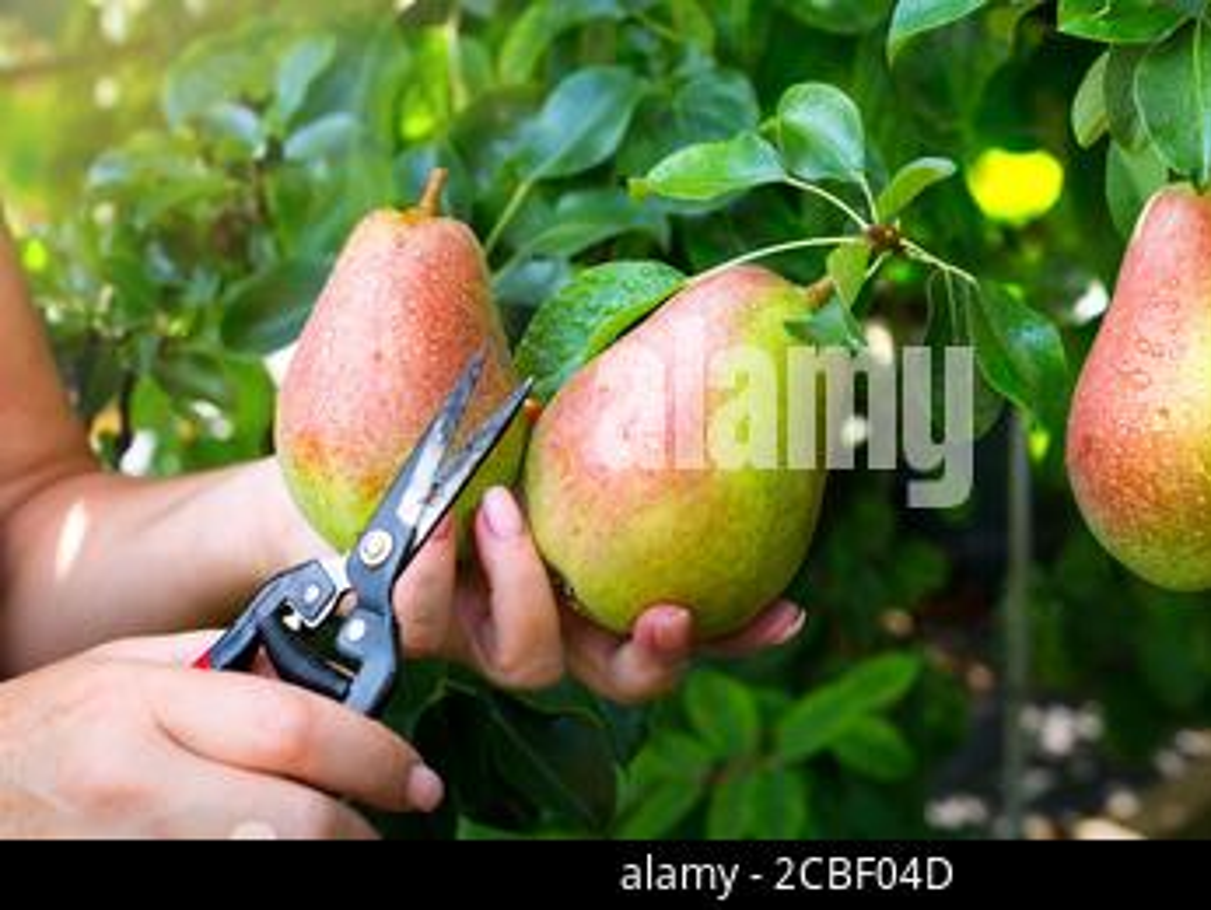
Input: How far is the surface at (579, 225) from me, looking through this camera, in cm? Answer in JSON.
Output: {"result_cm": 110.5}
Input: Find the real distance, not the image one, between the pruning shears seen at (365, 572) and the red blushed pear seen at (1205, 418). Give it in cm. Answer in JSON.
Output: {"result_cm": 21.4}
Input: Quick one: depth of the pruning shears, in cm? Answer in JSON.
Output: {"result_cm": 89.6}
